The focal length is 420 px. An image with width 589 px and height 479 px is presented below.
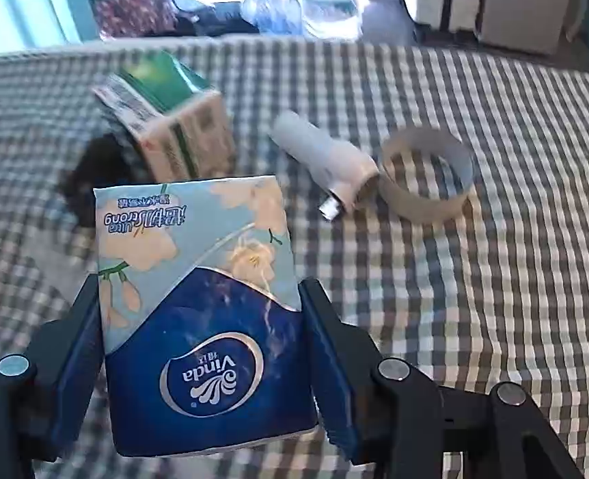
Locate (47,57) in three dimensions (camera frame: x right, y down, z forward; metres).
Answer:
(-0.316, -0.233, 0.442)

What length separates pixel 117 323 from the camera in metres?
0.096

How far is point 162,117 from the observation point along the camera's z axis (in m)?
0.291

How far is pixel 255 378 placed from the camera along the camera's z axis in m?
0.101

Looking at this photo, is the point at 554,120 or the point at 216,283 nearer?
the point at 216,283

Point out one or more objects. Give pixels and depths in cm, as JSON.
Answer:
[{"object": "checkered table", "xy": [512, 298], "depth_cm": 28.8}, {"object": "blue Vinda tissue pack", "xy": [205, 306], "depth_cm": 10.2}]

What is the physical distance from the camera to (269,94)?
0.401 m

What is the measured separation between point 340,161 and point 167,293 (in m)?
0.232

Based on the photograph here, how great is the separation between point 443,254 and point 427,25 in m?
1.531

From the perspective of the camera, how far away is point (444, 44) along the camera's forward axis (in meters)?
1.515

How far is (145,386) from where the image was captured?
0.093 m

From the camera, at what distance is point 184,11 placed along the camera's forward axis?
1.548 m

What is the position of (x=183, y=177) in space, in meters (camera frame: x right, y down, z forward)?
(-0.091, -0.050, 0.334)

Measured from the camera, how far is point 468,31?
150.5 centimetres

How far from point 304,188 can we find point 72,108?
28.0 centimetres

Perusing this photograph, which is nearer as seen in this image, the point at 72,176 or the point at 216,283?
the point at 216,283

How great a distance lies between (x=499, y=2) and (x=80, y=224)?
1.688 metres

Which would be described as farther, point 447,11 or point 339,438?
point 447,11
